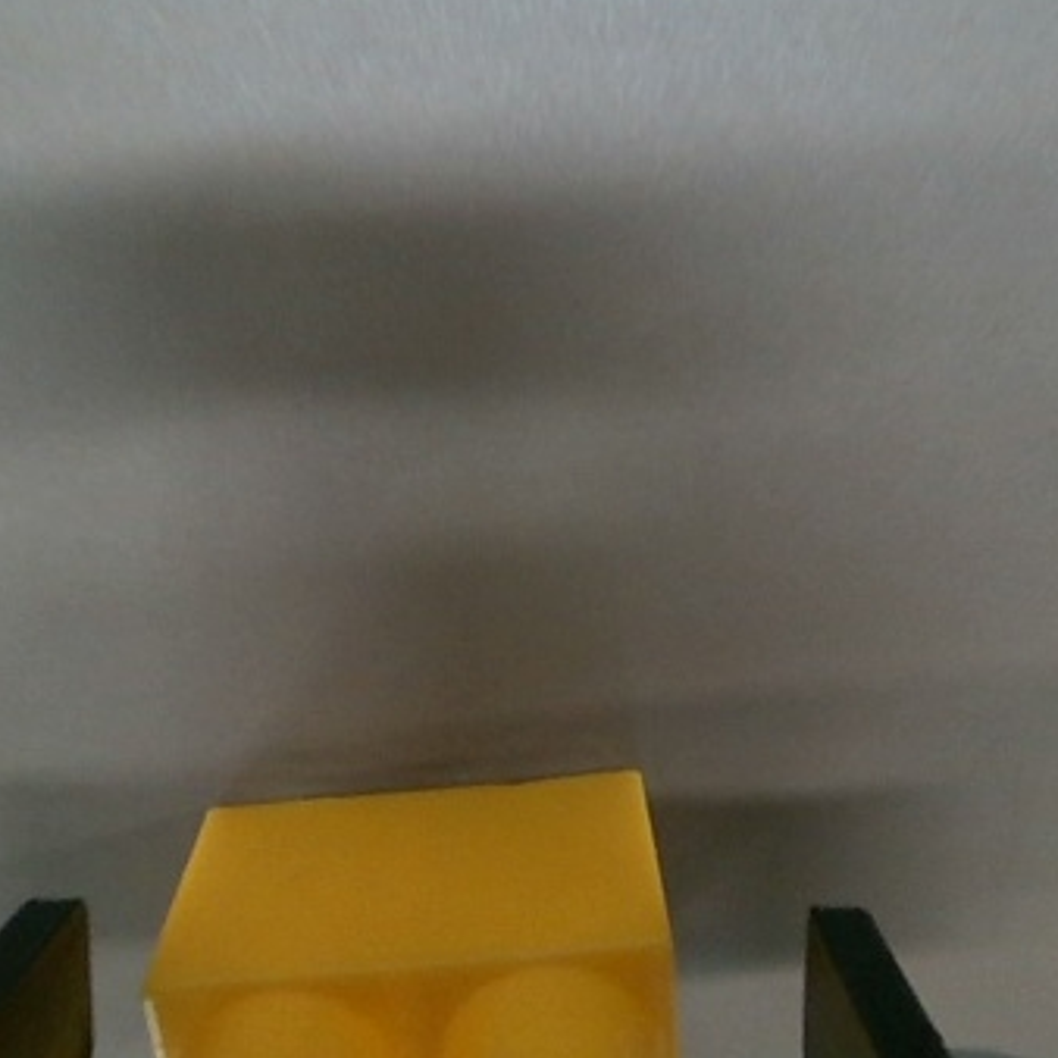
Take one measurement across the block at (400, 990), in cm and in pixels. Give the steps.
Real size ≈ 6.1 cm
Opposite edges: (148, 990), (674, 990)
Size in pixels = 674 - 148 = 526 px
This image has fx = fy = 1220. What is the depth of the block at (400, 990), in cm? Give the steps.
Depth = focal length * real size / size in pixels = 1220 * 6.1 / 526 = 14.1 cm
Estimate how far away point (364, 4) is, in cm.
14.1
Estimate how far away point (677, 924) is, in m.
0.181
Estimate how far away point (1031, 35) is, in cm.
14.4
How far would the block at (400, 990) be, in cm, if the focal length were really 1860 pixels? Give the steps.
Depth = focal length * real size / size in pixels = 1860 * 6.1 / 526 = 21.6 cm
